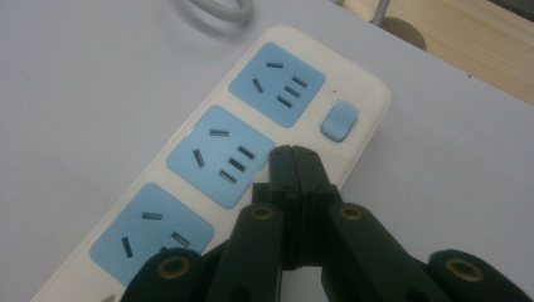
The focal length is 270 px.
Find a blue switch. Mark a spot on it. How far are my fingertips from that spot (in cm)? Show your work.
Where the fingertips would meet: pixel (288, 166), depth ≈ 11.2 cm
Blue switch: pixel (340, 121), depth ≈ 12.1 cm
Ahead = object depth − fingertip depth = 12.1 − 11.2 = 0.9 cm
Right of the fingertips ≈ 2.4 cm
Down from the fingertips ≈ -2.0 cm
Total distance = √(ahead² + right² + down²) = √(0.9² + 2.4² + (-2.0)²) = 3.3 cm
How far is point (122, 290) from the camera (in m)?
0.096
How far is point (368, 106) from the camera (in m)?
0.125
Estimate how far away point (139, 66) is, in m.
0.158
